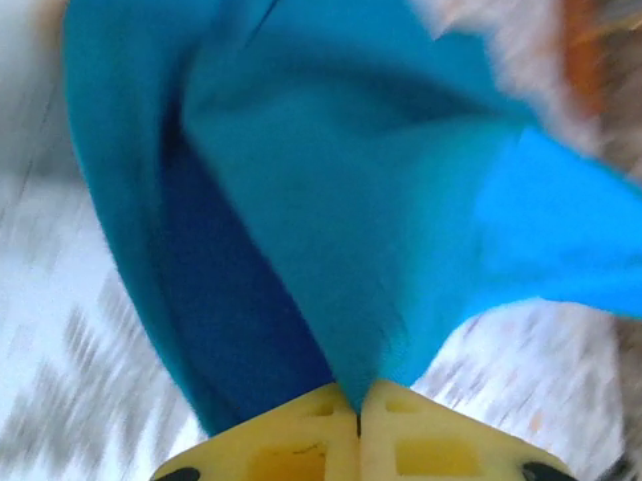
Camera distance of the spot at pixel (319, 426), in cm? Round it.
I'd estimate 8 centimeters.
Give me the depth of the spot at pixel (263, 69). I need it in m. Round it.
Estimated at 0.25 meters.
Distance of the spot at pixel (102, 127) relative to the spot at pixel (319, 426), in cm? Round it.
It comes to 17 centimeters.
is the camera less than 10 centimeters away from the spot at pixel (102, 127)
No.
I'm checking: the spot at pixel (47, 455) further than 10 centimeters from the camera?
Yes.
